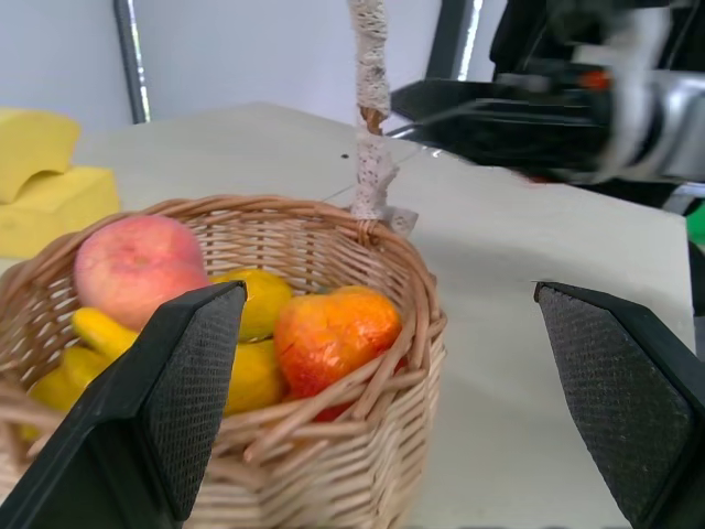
1. Could you work out the distance between the surface at (447,508) and the surface at (128,365)? In cm, please.
approximately 19.7 cm
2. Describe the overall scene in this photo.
A wicker basket holding pink, yellow and orange-red fruits stands on a pale table, with yellow blocks behind it on the left. Black gripper fingers reach in from the bottom corners. Part of another dark mechanical device is blurry at the upper right.
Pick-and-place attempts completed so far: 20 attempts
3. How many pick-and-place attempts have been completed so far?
So far, 20 attempts have been completed.
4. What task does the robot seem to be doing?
It seems to be moving fruit into or out of a container on the table.
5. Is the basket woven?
Yes, the basket has a woven wicker look.
6. I need the depth offset of the surface at (201,205) relative to the surface at (596,77), please. In cm, please.
approximately 6.9 cm
7. Give me the direct distance from the surface at (596,77) to the fruits at (331,336). In cm, please.
approximately 16.9 cm
